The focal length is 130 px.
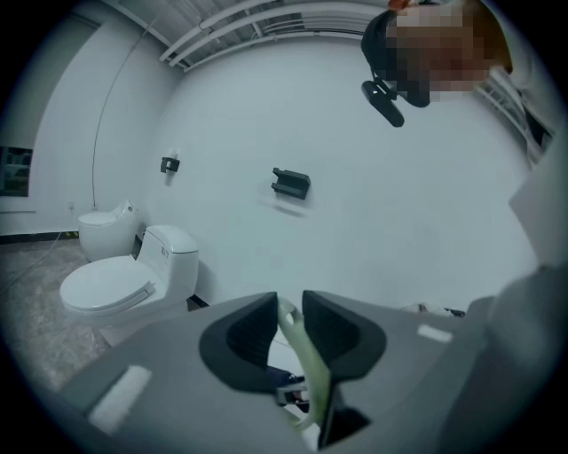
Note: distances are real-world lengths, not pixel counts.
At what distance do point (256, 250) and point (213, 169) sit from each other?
2.067ft

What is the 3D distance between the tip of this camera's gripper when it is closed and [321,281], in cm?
59.9

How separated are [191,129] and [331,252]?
1498 mm

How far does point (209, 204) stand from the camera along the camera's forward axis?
82.8 cm

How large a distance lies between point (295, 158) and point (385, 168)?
0.457 m

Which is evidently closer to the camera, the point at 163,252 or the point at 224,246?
the point at 163,252

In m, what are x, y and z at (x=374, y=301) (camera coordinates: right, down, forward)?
(0.451, 0.388, 0.564)

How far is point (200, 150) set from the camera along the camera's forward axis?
85.5 centimetres

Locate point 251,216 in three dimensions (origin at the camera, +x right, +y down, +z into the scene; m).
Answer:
(-0.198, -0.053, 0.737)

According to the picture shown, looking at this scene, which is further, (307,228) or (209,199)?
(209,199)

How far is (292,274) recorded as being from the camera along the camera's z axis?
678 mm

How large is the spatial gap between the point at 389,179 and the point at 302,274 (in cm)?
64.5

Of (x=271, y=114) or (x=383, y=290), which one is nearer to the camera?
(x=383, y=290)

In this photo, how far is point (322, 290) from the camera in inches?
24.93

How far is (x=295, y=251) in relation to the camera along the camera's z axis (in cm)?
67.1

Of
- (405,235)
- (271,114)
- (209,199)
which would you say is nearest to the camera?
(405,235)

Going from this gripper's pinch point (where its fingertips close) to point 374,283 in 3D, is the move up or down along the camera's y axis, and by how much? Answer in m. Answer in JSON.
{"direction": "down", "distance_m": 0.232}

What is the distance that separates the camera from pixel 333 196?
61.4 cm

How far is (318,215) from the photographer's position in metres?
0.636

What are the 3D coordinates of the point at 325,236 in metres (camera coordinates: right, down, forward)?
(0.187, 0.050, 0.629)

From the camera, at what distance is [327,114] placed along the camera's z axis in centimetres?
59.8

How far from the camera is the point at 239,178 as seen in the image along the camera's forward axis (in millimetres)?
754

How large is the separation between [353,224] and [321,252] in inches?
7.97

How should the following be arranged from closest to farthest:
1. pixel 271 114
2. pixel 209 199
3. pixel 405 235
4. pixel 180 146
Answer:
pixel 405 235 < pixel 271 114 < pixel 209 199 < pixel 180 146

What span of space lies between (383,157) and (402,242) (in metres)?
0.429

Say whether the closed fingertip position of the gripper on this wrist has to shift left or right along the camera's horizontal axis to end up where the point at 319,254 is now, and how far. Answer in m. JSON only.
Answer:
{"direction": "right", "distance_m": 0.152}

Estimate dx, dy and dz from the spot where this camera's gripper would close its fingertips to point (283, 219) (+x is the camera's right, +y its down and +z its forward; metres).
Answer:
(-0.024, -0.088, 0.575)
